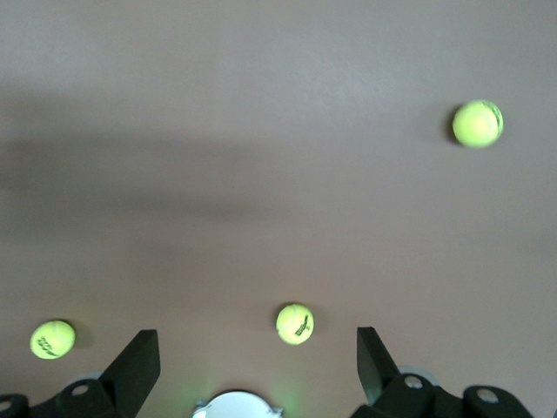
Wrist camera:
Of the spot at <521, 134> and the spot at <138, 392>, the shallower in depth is the spot at <138, 392>.
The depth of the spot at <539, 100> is 0.528 meters.
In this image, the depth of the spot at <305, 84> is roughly 0.526 meters.
